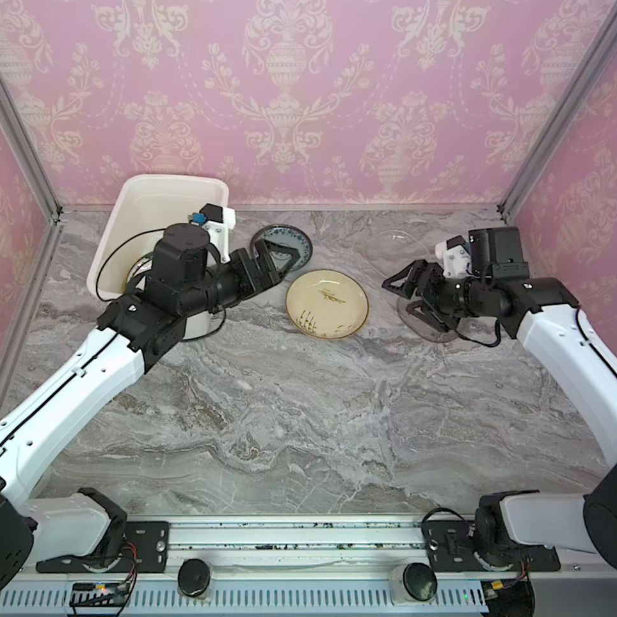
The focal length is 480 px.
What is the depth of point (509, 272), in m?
0.638
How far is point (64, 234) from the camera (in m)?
1.207
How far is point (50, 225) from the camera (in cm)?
127.2
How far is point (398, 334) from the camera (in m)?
1.002
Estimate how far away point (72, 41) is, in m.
0.936
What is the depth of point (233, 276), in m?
0.651
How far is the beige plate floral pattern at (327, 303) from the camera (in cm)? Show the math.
Edge pixels: (286, 303), (368, 303)
Actual size: about 17.6 cm
Size in pixels = 368 - 286 = 82 px
Depth = focal length * actual size / size in pixels = 480 * 17.6 / 82 = 103.0 cm
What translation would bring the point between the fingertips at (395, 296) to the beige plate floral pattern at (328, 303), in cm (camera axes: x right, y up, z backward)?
-8.6, -3.7, -21.5
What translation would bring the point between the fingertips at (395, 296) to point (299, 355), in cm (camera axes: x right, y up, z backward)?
-15.6, -13.5, -14.4
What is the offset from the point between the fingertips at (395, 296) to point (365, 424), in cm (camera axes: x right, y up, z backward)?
-4.0, -24.3, -5.5
